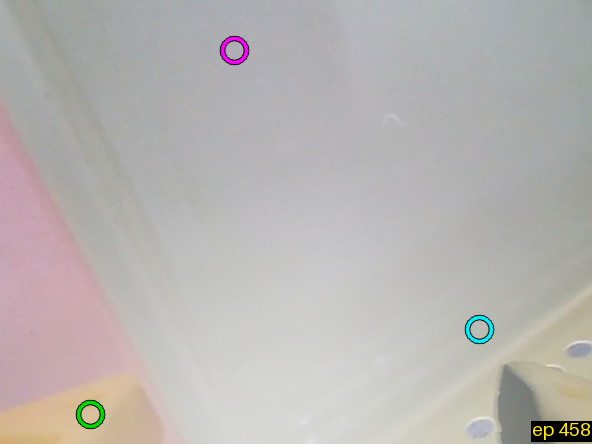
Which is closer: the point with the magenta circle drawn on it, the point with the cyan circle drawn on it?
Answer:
point with the magenta circle drawn on it
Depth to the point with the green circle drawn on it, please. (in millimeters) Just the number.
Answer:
76
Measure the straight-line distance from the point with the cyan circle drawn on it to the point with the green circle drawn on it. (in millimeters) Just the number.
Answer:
128
